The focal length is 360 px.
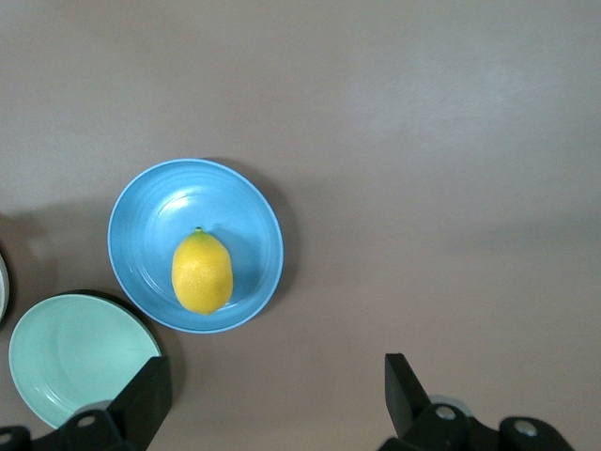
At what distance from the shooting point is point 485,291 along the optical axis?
39.9 cm

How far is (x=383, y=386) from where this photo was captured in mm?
433

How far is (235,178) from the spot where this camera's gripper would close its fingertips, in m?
0.250

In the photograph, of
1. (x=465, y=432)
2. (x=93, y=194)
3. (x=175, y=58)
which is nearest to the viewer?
(x=465, y=432)

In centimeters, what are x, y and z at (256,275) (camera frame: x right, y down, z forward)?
(-5.1, 5.4, 40.8)

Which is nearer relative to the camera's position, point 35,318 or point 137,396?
point 137,396

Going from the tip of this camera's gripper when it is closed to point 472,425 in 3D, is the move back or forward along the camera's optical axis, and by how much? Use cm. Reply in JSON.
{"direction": "back", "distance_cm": 6.2}

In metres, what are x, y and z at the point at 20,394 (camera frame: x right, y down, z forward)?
(-0.379, 0.224, 0.484)

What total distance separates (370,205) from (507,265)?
0.162 metres

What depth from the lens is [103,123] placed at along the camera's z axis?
403 millimetres

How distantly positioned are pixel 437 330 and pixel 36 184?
0.498 m

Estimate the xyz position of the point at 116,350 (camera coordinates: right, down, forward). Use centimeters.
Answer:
(-23.1, 15.4, 44.8)

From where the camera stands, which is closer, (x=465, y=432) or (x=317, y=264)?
(x=465, y=432)

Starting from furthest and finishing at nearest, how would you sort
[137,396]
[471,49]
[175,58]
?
[175,58]
[471,49]
[137,396]

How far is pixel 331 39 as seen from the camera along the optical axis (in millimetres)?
365

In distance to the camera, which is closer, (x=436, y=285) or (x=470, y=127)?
(x=470, y=127)

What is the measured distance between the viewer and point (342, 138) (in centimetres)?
38.2

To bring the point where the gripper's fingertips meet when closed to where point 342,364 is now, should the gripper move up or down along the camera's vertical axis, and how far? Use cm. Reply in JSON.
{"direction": "down", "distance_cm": 10.4}

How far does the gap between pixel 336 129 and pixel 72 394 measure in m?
0.469

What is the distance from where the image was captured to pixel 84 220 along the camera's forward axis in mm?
428

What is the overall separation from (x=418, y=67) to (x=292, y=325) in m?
0.312

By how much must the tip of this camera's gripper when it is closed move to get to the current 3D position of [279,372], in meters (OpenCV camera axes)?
(-0.018, 0.118, 0.279)

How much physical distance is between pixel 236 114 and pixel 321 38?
117 millimetres

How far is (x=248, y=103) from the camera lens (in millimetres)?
384

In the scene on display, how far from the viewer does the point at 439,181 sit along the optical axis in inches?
15.01

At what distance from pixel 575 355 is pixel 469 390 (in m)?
0.121

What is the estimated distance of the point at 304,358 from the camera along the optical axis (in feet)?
1.430
